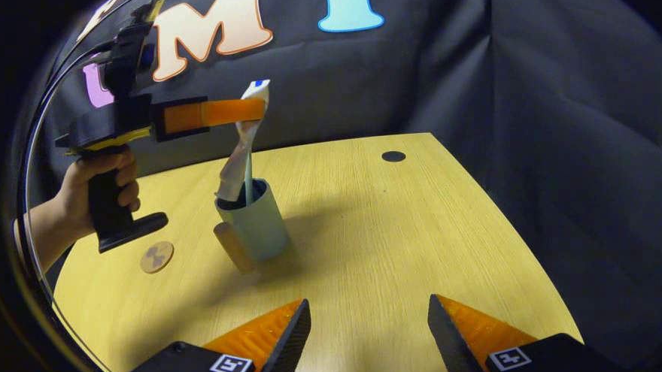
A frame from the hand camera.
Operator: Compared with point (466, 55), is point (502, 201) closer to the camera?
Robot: No
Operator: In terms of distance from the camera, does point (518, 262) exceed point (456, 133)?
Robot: No
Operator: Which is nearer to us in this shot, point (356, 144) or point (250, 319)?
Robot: point (250, 319)
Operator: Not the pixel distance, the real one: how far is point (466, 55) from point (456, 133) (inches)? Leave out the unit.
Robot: 11.4
